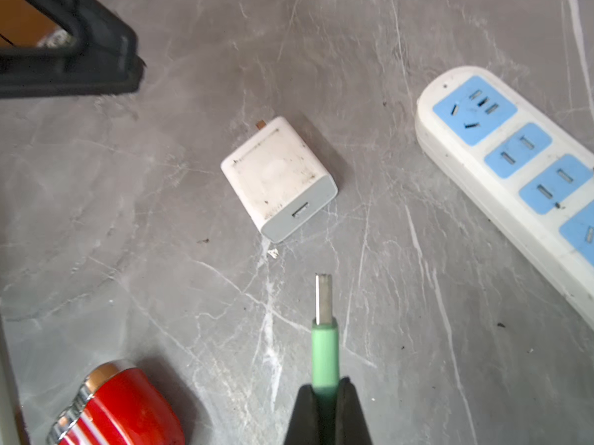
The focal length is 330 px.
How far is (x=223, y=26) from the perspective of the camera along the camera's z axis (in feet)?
1.04

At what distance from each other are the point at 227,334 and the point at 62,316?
13.7 centimetres

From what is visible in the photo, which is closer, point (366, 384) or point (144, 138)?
point (366, 384)

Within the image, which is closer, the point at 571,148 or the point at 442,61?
the point at 571,148

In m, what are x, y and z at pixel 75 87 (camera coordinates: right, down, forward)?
(-0.060, -0.035, 0.098)

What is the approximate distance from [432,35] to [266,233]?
18.5cm

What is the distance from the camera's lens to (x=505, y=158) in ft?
0.54

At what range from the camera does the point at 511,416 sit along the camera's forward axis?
0.15 m

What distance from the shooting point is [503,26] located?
0.727 ft

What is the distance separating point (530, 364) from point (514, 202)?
0.08 meters

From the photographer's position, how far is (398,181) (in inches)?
8.33

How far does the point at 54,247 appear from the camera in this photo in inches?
11.54

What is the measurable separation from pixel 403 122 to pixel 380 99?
0.084 ft

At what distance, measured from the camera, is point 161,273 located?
0.821 ft

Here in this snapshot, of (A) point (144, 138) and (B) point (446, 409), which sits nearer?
(B) point (446, 409)

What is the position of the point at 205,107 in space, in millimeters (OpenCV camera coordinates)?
(-75, -92, 290)

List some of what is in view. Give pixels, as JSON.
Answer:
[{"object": "green cable", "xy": [323, 350]}]

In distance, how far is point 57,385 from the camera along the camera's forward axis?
0.25m
